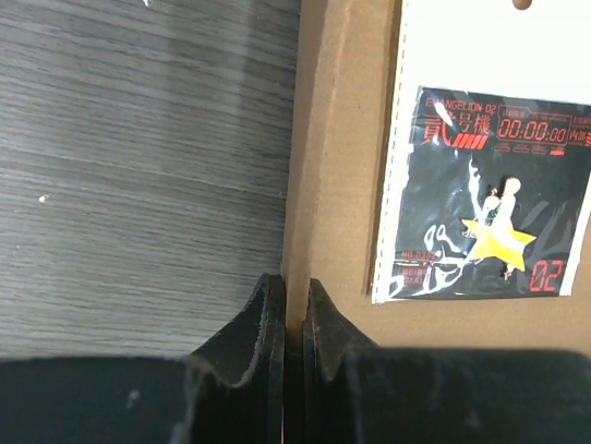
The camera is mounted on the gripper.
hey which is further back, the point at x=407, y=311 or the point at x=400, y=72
the point at x=407, y=311
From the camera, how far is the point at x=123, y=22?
~5.4 inches
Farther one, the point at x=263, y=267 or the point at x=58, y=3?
the point at x=263, y=267
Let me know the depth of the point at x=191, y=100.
~5.8 inches
